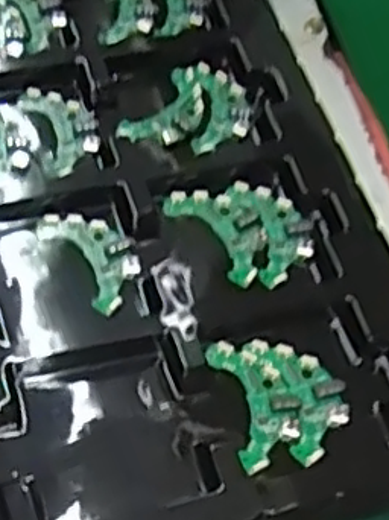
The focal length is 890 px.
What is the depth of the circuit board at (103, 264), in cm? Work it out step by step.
Opposite edges: (46, 215), (121, 306)
Actual size ≈ 5.8 cm
Apparent size = √((121 − 46)² + (306 − 215)²) = 118 px
Depth = focal length × actual size / apparent size = 890 × 5.8 / 118 = 43.7 cm
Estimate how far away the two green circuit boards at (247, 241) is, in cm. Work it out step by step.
Opposite edges: (175, 192), (272, 290)
Actual size ≈ 7.0 cm
Apparent size = √((272 − 175)² + (290 − 192)²) = 138 px
Depth = focal length × actual size / apparent size = 890 × 7.0 / 138 = 45.1 cm
